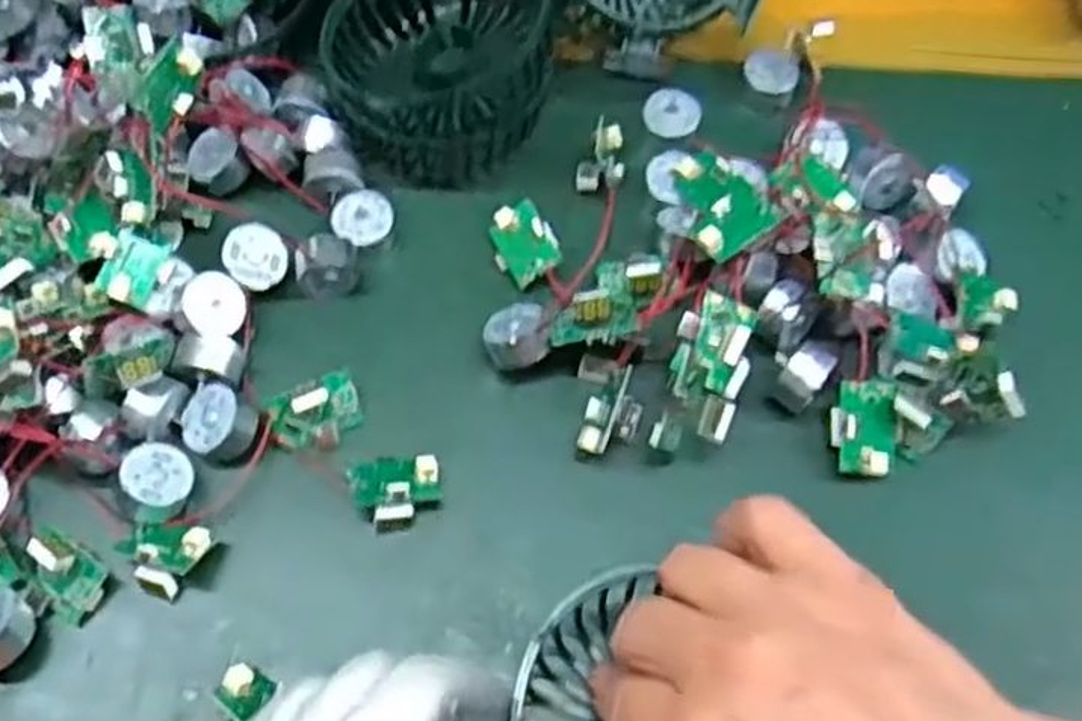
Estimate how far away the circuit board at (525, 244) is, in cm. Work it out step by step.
Edge pixels: (497, 209), (545, 275)
Real size ≈ 3.1 cm
Size in the image = √((545 − 497)² + (275 − 209)²) = 82 px
Focal length ≈ 1030 px
Distance from the camera = focal length × real size ÷ size in the image = 1030 × 3.1 ÷ 82 = 38.9 cm
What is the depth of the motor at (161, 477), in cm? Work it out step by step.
Edge pixels: (156, 441), (156, 523)
Real size ≈ 2.7 cm
Size in the image = 523 − 441 = 82 px
Distance from the camera = focal length × real size ÷ size in the image = 1030 × 2.7 ÷ 82 = 33.9 cm
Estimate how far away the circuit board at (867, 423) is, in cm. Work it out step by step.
Edge pixels: (863, 381), (863, 478)
Real size ≈ 3.3 cm
Size in the image = 478 − 381 = 97 px
Distance from the camera = focal length × real size ÷ size in the image = 1030 × 3.3 ÷ 97 = 35.0 cm
